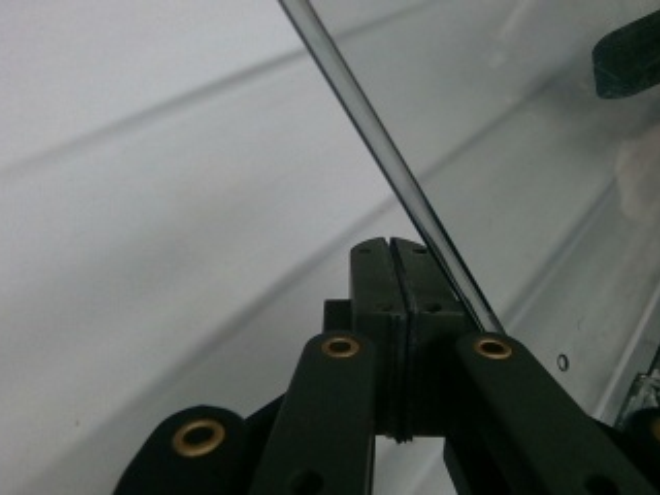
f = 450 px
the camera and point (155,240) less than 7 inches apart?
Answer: Yes.
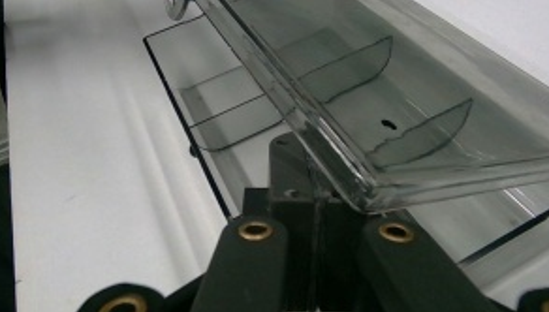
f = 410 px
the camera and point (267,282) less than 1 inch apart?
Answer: No.
